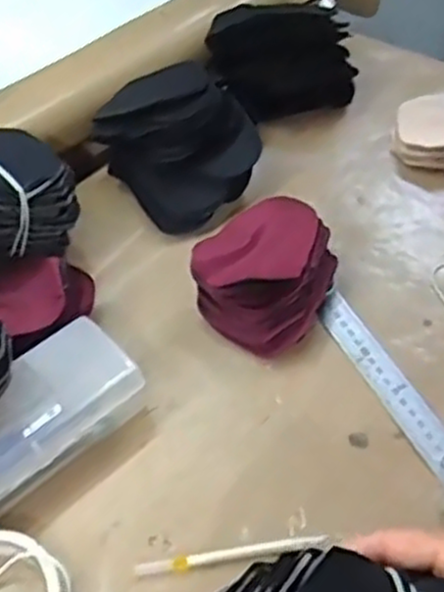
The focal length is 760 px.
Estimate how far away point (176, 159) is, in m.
0.644
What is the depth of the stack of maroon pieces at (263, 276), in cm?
59.2
